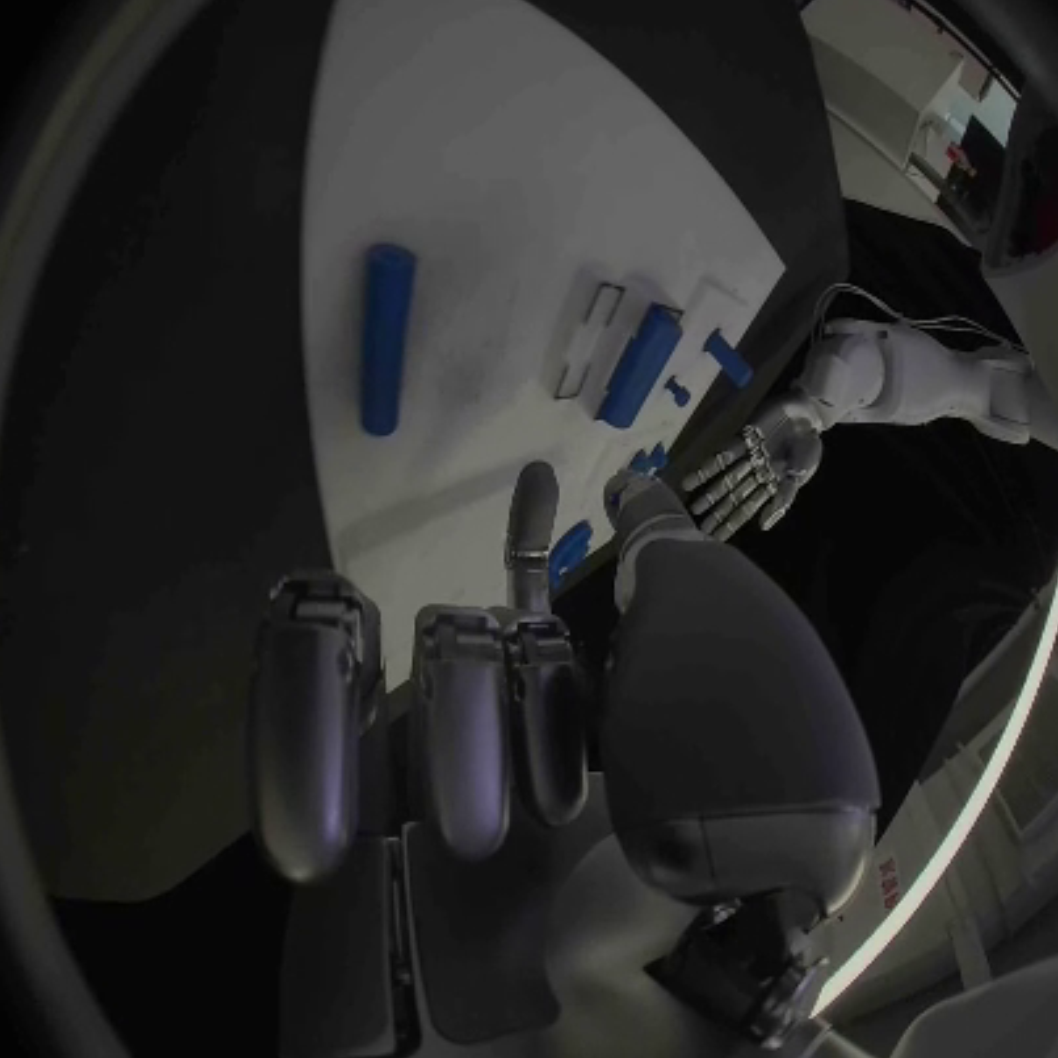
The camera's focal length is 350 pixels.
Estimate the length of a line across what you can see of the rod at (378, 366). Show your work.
True span: about 4.8 cm
Edges: (371, 433), (392, 246)
Span in the image = sqrt((392 - 371)^2 + (433 - 246)^2) = 188 px
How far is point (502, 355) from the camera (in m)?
0.14
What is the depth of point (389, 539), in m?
0.16
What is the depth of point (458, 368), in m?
0.12
